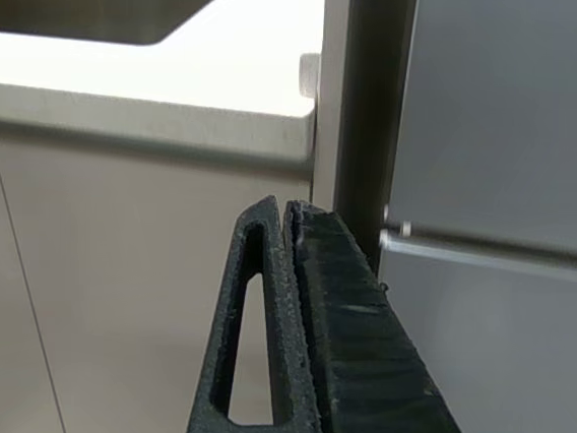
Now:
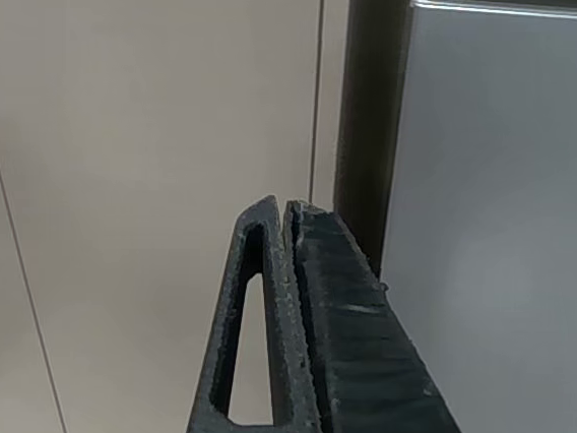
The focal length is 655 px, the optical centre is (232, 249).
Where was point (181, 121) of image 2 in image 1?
[191, 277]
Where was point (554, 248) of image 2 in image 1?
[498, 420]
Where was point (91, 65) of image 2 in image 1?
[115, 230]
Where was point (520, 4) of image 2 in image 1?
[466, 248]
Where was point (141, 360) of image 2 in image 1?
out of view
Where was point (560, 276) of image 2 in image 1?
out of view
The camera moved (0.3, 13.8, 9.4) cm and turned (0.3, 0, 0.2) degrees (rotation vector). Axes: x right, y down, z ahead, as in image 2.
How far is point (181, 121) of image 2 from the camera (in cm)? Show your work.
Same point in image 1: (191, 277)
Lens distortion: small
With the camera's turn undone = (191, 277) rotated by (-0.3, 0, -0.2) degrees = (191, 281)
Disparity in y = 281 - 121 = 160 px
Pixels from centre = 281 - 249 = 32 px
Depth = (focal length * move down - pixels from centre * move ahead) / disparity = (655 * 13.8 - 32 * 9.4) / 160 = (9039 - 300.8) / 160 = 8738.2 / 160 = 54.6 cm
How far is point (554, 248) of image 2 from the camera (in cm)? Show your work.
Same point in image 1: (498, 420)
Lens distortion: small
With the camera's turn undone = (498, 420) rotated by (-0.3, 0, -0.2) degrees = (499, 423)
Disparity in y = 423 - 248 = 175 px
Pixels from centre = 423 - 249 = 174 px
Depth = (focal length * move down - pixels from centre * move ahead) / disparity = (655 * 13.8 - 174 * 9.4) / 175 = (9039 - 1635.6) / 175 = 7403.4 / 175 = 42.3 cm
